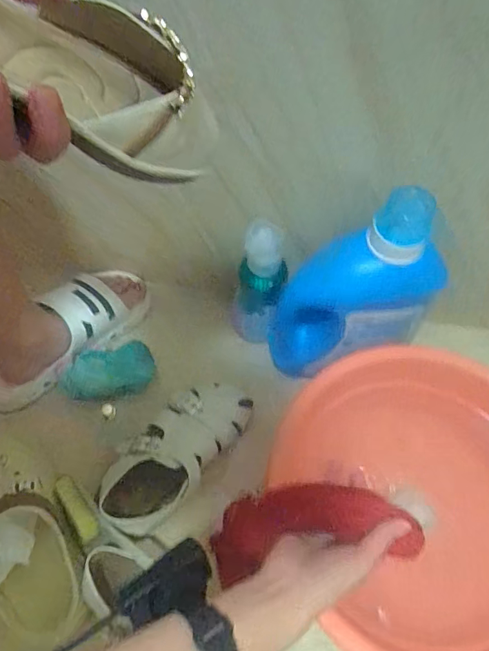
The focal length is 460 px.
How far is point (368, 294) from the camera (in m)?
0.53
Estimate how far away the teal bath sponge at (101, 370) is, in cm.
64.4
